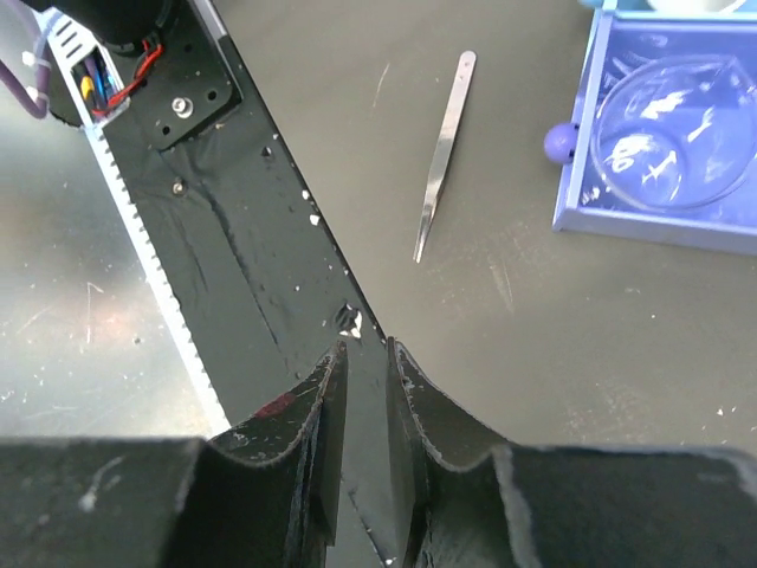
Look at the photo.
Was the camera aimed too far right to have the thin metal strip at x=169, y=308 centred?
yes

If I tell the robot to shift its gripper rightward in the camera frame, will that help it reach the thin metal strip at x=169, y=308?
no

